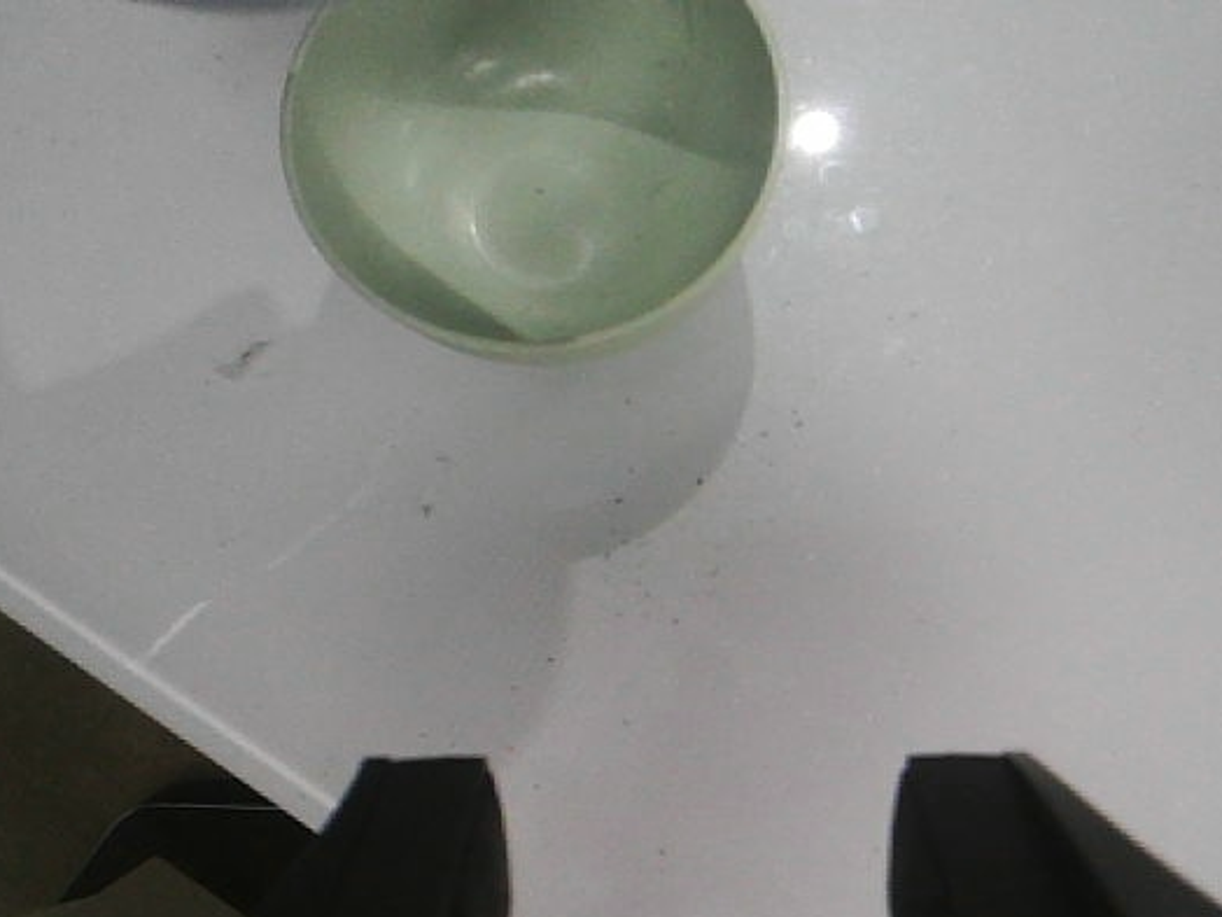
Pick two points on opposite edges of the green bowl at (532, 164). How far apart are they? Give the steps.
Physical size ≈ 12.5 cm
Opposite edges: (288, 176), (766, 176)
Size in the image = 766 - 288 = 478 px
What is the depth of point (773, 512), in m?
0.345
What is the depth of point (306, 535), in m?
0.346
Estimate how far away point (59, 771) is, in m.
1.092
